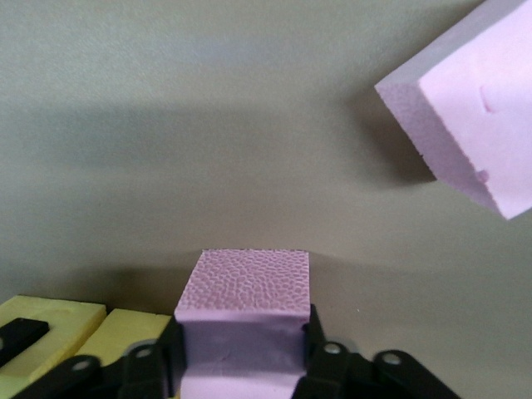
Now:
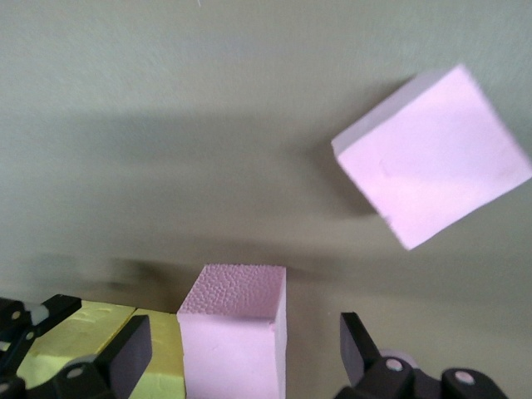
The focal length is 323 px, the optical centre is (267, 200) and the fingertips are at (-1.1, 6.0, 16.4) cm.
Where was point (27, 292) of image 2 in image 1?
out of view
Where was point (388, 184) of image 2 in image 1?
[489, 121]
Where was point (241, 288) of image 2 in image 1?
[256, 277]
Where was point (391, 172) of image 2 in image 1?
[494, 104]
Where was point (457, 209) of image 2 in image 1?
out of view
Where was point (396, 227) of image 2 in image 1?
[493, 186]
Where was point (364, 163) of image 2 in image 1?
[457, 89]
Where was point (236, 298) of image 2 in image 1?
[252, 289]
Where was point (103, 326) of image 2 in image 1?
[62, 330]
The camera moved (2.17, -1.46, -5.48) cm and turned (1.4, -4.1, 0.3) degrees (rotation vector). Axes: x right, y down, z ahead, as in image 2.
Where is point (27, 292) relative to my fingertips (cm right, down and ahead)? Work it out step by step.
Match in image 1: out of view, so can't triangulate
Depth by eye ≈ 27.2 cm
Right of the camera ≈ -20.5 cm
Down from the camera ≈ 7.8 cm
From the fingertips = (right, down, depth) - fingertips = (-20.5, 7.8, 27.2) - (-1.1, 6.0, 16.4) = (-19.4, 1.8, 10.8) cm
Is that point where the fingertips would close? no
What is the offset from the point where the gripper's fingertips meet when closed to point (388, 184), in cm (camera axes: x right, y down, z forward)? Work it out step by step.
Match in image 1: (489, 121)
Lens distortion: small
Without the rotation = (489, 121) rotated by (-1.4, 4.1, -0.3) degrees = (523, 124)
Shift in x = 523 - 388 = 135 px
Pixels from centre = 523 - 267 = 256 px
Depth = (focal length × move right - pixels from centre × move ahead) / shift = (323 × 2.17 - 256 × (-5.48)) / 135 = (700.91 - (-1402.88)) / 135 = 2103.79 / 135 = 15.6 cm
Right of the camera = (x - centre x) × depth / focal length = (388 - 267) × 15.6 / 323 = 5.8 cm
Down from the camera = (y - centre y) × depth / focal length = (184 - 200) × 15.6 / 323 = -0.8 cm
From the fingertips = (right, down, depth) - fingertips = (5.8, -0.8, 15.6) - (-1.1, 6.0, 16.4) = (6.9, -6.8, -0.8) cm
Is that point where the fingertips would close? no
